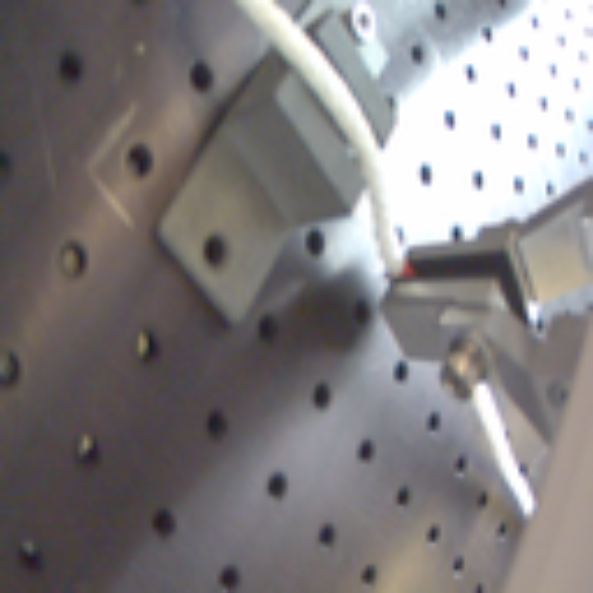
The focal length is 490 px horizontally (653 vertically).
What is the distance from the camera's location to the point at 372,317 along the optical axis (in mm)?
157

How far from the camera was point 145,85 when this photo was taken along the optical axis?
11.3cm

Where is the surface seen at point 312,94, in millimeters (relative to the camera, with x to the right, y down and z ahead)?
(3, -35, 107)

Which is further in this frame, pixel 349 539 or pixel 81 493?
pixel 349 539

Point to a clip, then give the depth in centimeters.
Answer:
[252,192], 12.7 centimeters

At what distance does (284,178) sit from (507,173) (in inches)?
5.15

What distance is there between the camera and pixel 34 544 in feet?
0.321

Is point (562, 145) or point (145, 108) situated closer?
point (145, 108)

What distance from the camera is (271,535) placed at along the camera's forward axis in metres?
0.136

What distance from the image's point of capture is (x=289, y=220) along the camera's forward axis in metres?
0.133

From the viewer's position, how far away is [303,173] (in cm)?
11.5

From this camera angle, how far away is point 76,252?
0.387 feet

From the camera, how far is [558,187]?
238 millimetres

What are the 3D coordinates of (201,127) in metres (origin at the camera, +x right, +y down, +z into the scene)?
(-0.026, -0.034, 0.122)

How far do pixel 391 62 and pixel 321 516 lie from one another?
0.117m

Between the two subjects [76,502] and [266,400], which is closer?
[76,502]

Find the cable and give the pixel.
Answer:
(349,127)

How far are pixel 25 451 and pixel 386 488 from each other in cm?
11.6

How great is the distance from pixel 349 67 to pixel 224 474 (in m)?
0.086
